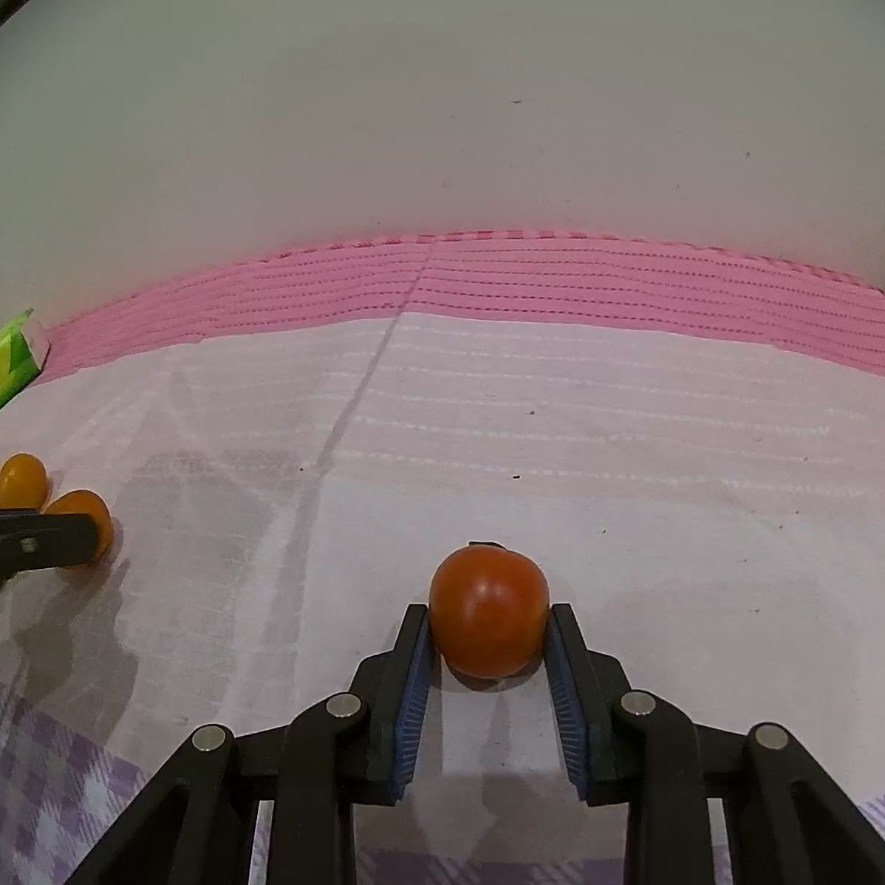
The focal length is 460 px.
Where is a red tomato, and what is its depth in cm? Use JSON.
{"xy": [487, 595], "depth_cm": 10.4}
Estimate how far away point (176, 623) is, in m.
0.13
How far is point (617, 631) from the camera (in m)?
0.12
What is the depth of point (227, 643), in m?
0.12
